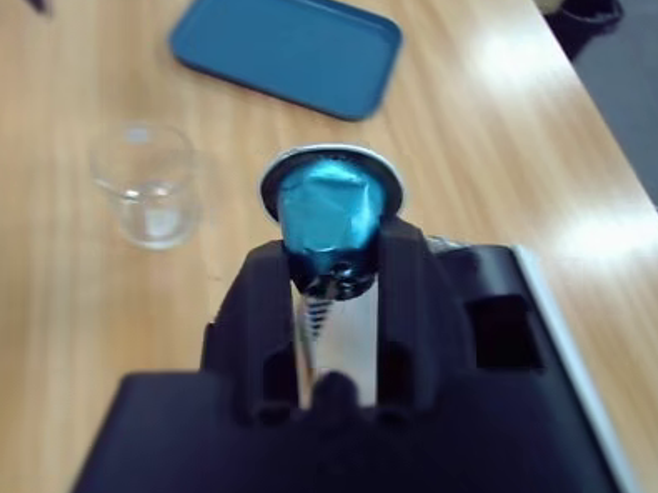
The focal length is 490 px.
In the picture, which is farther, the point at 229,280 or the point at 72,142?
the point at 72,142

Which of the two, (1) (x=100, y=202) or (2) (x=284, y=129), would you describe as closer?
(1) (x=100, y=202)

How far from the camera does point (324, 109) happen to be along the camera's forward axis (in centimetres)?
51.8

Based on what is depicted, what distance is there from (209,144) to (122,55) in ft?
0.472

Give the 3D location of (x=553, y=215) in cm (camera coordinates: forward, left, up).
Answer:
(50.4, -22.9, 3.1)

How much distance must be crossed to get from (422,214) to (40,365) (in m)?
0.346

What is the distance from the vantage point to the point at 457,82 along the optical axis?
0.575 metres

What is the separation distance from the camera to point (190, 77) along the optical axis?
519 mm

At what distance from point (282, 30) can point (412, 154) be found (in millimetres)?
212

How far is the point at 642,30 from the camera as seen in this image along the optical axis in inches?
78.37

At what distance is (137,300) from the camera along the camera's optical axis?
39.8cm

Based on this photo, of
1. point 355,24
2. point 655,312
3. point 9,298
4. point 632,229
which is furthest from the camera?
point 355,24

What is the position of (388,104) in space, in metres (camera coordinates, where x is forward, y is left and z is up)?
(0.544, -0.065, 0.155)

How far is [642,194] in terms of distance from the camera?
535 millimetres

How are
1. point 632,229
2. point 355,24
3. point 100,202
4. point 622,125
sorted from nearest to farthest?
1. point 100,202
2. point 632,229
3. point 355,24
4. point 622,125

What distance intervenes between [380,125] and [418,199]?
9.6cm

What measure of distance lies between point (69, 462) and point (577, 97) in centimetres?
63.1

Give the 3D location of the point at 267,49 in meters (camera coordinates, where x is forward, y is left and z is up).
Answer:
(0.553, 0.068, 0.218)

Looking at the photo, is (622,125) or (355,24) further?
(622,125)

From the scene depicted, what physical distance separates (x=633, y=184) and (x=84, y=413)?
57.4 centimetres

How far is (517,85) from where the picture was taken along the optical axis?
0.589m

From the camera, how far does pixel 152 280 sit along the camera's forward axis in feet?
1.339

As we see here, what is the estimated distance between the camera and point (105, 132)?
0.470 metres
